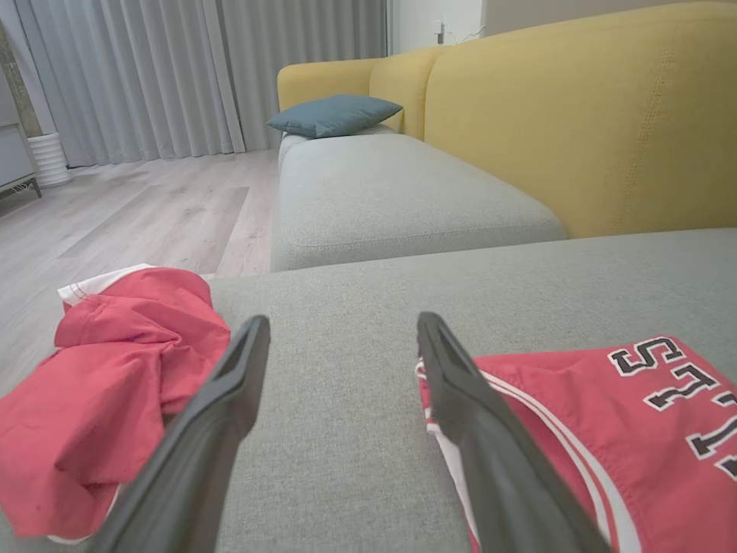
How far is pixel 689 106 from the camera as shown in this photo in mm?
601

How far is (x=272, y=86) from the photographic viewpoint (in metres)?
3.43

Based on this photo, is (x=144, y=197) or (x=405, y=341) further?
(x=144, y=197)

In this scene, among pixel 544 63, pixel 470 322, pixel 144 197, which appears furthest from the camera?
pixel 144 197

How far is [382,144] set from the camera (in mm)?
1353

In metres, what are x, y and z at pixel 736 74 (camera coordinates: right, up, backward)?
(0.562, 0.310, -0.589)

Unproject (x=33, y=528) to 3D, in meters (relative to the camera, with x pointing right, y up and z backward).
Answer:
(-0.172, -0.130, -0.167)

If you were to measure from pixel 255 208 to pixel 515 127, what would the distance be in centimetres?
141.4

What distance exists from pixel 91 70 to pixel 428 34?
2861mm

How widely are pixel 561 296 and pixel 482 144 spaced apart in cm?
85.4

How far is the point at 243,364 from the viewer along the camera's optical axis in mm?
80

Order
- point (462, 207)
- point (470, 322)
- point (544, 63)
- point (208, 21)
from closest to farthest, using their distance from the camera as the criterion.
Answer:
point (470, 322) < point (462, 207) < point (544, 63) < point (208, 21)

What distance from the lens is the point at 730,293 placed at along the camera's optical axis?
385mm

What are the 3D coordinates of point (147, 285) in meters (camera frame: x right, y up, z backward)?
(-0.207, -0.008, -0.335)

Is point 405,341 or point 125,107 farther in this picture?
point 125,107

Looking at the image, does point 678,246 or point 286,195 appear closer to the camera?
point 678,246

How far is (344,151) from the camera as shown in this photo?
1.26 meters

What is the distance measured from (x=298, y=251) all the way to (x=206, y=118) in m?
3.37

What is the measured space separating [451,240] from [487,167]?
0.51 metres

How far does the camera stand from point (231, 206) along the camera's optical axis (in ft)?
6.63

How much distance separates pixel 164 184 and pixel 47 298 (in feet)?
5.25

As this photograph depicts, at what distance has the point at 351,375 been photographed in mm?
298

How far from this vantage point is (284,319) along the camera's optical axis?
37.4 cm
